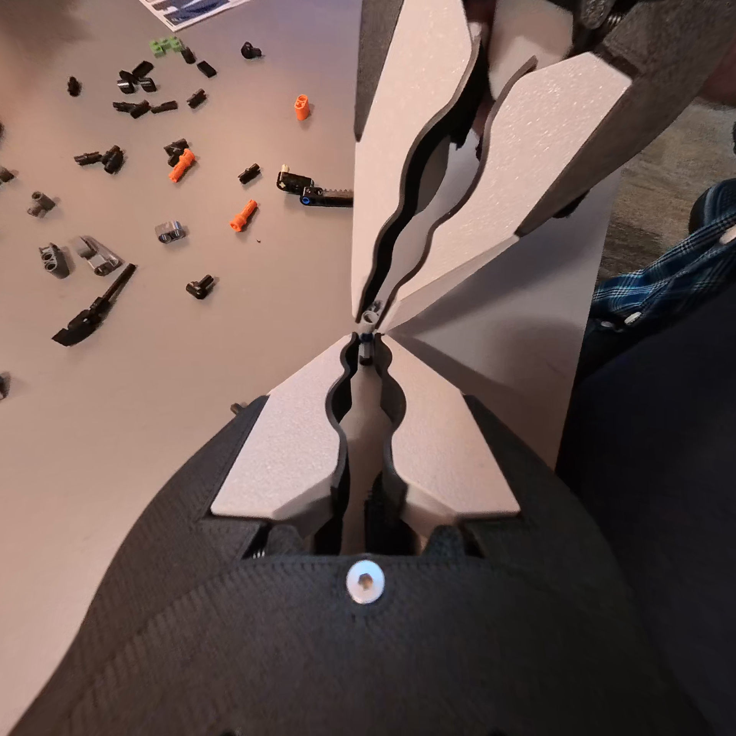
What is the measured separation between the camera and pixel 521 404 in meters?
0.16

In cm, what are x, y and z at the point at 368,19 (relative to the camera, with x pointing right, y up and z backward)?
(0.0, 10.1, -8.9)

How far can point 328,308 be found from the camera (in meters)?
0.18

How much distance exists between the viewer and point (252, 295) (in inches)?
7.21

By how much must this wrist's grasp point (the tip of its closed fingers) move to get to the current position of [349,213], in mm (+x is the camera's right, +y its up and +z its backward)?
(-12, 86, -52)

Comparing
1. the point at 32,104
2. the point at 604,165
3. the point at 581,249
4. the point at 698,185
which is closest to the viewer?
the point at 604,165

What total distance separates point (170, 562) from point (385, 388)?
69mm

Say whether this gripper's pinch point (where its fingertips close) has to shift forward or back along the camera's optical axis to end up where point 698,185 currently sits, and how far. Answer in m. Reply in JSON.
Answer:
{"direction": "forward", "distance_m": 1.066}

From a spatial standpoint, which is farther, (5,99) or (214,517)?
(5,99)

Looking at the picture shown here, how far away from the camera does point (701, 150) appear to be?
127.9cm

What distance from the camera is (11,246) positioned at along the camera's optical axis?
19.4 centimetres

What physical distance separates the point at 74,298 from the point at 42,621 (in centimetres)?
16.1

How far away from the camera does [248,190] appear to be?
0.21 m

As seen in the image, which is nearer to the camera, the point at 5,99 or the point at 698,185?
the point at 5,99

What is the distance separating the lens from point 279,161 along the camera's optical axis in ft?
0.71

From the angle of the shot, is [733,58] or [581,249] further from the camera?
[581,249]

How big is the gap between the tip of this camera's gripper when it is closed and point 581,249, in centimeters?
15.1

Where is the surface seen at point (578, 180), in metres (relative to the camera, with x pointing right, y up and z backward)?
(0.059, 0.053, -0.087)

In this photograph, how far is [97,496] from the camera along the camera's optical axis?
147 millimetres

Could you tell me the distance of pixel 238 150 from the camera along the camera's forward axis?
222mm

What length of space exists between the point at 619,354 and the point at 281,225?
0.22 m

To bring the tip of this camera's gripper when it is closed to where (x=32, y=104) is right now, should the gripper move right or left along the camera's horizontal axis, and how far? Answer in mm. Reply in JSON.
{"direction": "left", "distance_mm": 258}

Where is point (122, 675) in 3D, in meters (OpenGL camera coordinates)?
(-0.032, -0.040, -0.040)

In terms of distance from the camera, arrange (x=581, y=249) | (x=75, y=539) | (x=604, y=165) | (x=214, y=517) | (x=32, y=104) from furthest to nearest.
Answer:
(x=32, y=104), (x=581, y=249), (x=75, y=539), (x=604, y=165), (x=214, y=517)

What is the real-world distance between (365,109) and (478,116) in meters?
0.06

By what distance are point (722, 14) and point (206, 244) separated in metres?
0.22

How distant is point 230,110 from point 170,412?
232mm
